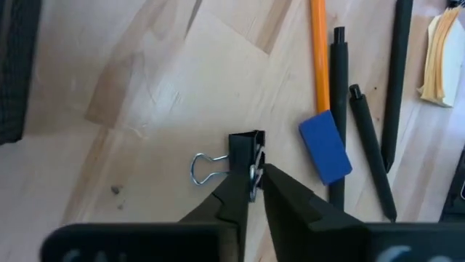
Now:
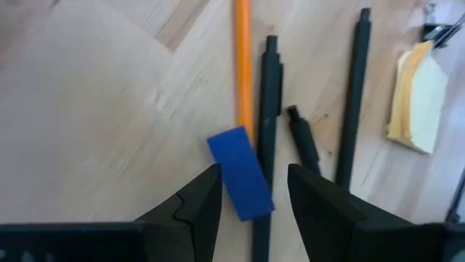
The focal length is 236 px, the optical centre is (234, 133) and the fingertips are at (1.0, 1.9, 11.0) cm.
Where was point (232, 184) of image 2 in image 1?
[318, 157]
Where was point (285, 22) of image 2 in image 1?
[345, 11]
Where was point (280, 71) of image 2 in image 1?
[347, 58]
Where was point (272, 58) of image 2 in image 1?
[341, 47]
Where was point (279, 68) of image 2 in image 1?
[347, 55]
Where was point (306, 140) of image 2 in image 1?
[365, 112]
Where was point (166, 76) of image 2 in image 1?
[265, 77]
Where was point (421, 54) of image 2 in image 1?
[452, 19]
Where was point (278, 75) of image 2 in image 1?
[346, 61]
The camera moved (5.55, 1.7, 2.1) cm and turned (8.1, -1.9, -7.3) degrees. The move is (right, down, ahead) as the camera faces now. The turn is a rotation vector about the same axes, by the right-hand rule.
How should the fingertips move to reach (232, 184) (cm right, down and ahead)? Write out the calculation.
Same point in image 1: (318, 157)
Lens distortion: small
Corrected for the turn = (318, 157) rotated by (-8.1, 1.9, 7.3) degrees = (323, 203)
Shift in x = 323 − 232 = 91 px
Pixels from centre = 323 − 234 = 89 px
Depth = (focal length × move right − pixels from centre × move ahead) / shift = (236 × 5.55 − 89 × 2.1) / 91 = (1309.8 − 186.9) / 91 = 1122.9 / 91 = 12.3 cm
Right of the camera = (x − centre x) × depth / focal length = (232 − 234) × 12.3 / 236 = -0.1 cm
Down from the camera = (y − centre y) × depth / focal length = (184 − 133) × 12.3 / 236 = 2.7 cm
Offset = (right, down, depth) − fingertips = (-0.1, 2.7, 12.3) − (1.0, 1.9, 11.0) = (-1.1, 0.8, 1.3) cm
Would the fingertips close on that exact spot? maybe
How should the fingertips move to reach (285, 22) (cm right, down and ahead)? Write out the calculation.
Same point in image 1: (345, 11)
Lens distortion: small
Corrected for the turn = (345, 11) rotated by (-8.1, 1.9, 7.3) degrees = (360, 64)
Shift in x = 360 − 285 = 75 px
Pixels from centre = 360 − 234 = 126 px
Depth = (focal length × move right − pixels from centre × move ahead) / shift = (236 × 5.55 − 126 × 2.1) / 75 = (1309.8 − 264.6) / 75 = 1045.2 / 75 = 13.9 cm
Right of the camera = (x − centre x) × depth / focal length = (285 − 234) × 13.9 / 236 = 3.0 cm
Down from the camera = (y − centre y) × depth / focal length = (22 − 133) × 13.9 / 236 = -6.5 cm
Offset = (right, down, depth) − fingertips = (3.0, -6.5, 13.9) − (1.0, 1.9, 11.0) = (2.0, -8.4, 2.9) cm
Would the fingertips close on that exact spot? no
